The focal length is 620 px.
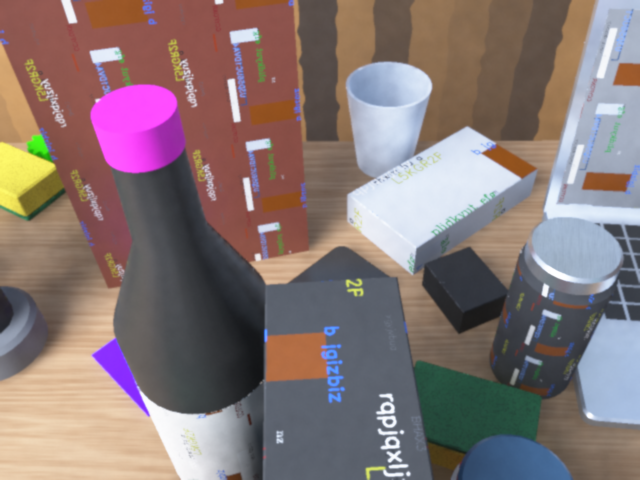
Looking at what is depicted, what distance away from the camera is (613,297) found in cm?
51.6

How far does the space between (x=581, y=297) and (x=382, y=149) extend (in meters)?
0.28

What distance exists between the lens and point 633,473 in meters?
0.43

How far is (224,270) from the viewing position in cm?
27.2

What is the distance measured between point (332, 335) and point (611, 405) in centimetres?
29.9

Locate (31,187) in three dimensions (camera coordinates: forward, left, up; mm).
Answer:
(606, 282, 51)

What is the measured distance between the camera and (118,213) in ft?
1.63

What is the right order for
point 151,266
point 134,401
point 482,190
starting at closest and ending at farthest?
point 151,266
point 134,401
point 482,190

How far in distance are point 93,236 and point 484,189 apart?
0.35m

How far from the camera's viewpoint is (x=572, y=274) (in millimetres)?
370

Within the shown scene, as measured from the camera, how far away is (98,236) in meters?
0.51

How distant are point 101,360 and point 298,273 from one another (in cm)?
18.1

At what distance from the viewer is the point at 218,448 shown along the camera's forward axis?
1.082 ft

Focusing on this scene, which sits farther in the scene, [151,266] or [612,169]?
[612,169]

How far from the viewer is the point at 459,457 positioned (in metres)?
0.41

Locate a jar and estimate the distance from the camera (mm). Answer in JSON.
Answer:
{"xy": [554, 304], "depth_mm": 384}

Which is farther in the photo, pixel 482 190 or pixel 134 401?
pixel 482 190

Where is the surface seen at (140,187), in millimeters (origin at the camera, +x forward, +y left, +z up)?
(228, 66, 19)

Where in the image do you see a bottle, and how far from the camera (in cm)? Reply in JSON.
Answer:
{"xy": [183, 297], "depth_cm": 26.2}
